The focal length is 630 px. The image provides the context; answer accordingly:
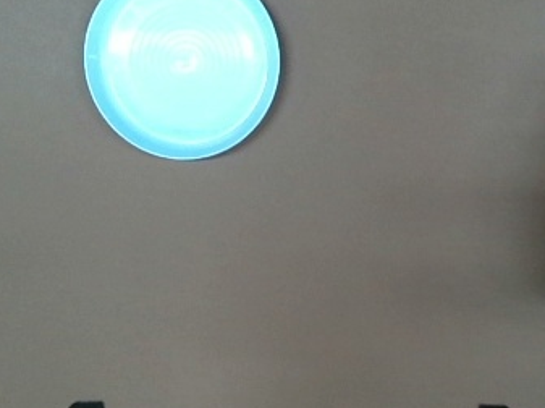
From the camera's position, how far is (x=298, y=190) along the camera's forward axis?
625 millimetres

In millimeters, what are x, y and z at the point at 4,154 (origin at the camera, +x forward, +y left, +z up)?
(649, 266, 49)

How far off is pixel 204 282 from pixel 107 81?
0.219 metres

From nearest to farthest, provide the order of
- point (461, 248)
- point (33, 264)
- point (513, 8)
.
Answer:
point (513, 8)
point (461, 248)
point (33, 264)

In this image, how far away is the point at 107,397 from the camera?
681 millimetres

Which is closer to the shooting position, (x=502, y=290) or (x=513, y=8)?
(x=513, y=8)

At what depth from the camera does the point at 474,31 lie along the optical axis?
584mm

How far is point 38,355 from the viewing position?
0.681m

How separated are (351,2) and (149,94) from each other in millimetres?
214

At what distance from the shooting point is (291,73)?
0.608 m

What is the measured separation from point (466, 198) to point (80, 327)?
0.419m

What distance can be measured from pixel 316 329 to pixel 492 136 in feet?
0.864

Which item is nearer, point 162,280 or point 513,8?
point 513,8

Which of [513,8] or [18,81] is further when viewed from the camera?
[18,81]

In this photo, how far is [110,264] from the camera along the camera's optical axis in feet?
2.154

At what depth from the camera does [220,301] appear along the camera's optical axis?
2.138 ft

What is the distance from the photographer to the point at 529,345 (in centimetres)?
62.7

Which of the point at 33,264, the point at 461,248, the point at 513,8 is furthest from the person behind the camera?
the point at 33,264

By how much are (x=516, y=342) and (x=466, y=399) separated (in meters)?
0.080

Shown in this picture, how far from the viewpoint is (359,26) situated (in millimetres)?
594

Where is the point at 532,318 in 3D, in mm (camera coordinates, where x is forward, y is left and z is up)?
(622, -268, -117)

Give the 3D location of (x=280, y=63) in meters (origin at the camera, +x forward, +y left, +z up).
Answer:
(0.608, -0.009, 0.135)
